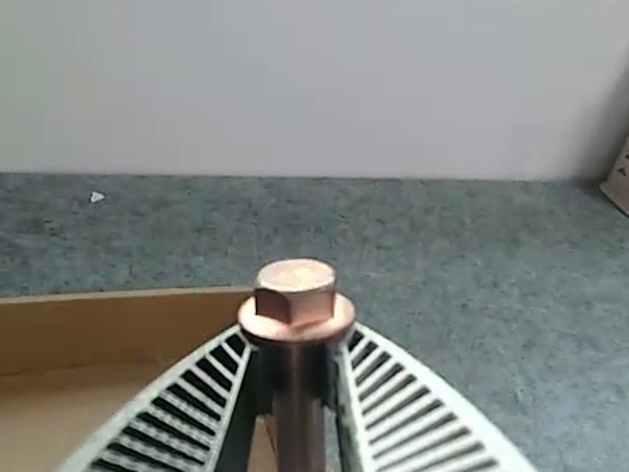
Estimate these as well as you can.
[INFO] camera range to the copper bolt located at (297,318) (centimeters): 11.1
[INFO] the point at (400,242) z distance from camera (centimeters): 50.1
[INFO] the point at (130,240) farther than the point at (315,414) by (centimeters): 31.0
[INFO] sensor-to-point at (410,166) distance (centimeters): 57.6
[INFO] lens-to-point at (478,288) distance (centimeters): 47.6
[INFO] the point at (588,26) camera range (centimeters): 54.2
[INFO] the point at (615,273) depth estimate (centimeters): 53.8
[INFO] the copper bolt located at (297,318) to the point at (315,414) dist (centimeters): 2.1
